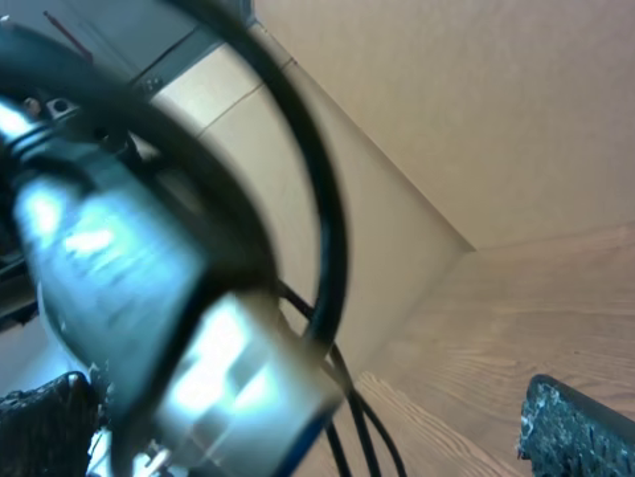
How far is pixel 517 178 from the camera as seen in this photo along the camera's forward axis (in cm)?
71.2

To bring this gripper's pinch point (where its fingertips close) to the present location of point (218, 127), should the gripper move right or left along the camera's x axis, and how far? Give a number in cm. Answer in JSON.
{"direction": "left", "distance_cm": 23.5}

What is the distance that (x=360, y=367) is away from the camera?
100.3 centimetres

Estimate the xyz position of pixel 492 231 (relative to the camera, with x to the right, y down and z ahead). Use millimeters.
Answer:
(366, -15, 896)

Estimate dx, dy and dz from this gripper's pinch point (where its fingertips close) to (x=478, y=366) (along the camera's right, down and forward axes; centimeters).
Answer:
(23.9, 15.5, 54.1)

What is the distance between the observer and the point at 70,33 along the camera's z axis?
9.677 ft

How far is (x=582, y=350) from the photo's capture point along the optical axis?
1.596ft

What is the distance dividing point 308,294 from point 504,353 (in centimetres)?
49.3

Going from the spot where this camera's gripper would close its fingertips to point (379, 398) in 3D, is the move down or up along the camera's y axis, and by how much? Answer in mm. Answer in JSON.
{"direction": "down", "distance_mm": 271}

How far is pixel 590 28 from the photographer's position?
0.448m

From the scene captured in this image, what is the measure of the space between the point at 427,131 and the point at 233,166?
1.502 ft

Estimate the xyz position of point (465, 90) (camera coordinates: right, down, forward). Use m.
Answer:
(0.225, -0.225, 0.653)

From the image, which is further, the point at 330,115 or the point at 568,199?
the point at 330,115

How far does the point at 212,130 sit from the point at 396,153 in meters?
0.436

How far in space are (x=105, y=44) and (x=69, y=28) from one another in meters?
0.245

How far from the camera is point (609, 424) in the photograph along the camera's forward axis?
2.74 inches

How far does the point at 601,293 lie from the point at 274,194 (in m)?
0.688

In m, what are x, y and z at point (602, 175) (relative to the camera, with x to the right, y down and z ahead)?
(0.385, -0.085, 0.576)

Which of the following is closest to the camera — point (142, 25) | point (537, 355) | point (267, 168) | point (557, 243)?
point (537, 355)

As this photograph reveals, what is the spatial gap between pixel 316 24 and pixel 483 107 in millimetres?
372

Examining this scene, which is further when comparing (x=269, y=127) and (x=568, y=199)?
(x=269, y=127)

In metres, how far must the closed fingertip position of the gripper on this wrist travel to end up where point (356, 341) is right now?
0.942

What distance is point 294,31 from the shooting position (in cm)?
90.4

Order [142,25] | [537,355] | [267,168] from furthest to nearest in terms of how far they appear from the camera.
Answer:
1. [142,25]
2. [267,168]
3. [537,355]

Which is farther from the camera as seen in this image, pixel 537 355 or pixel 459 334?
pixel 459 334

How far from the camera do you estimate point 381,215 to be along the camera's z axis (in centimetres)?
104.8

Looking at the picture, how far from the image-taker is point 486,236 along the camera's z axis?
0.934 m
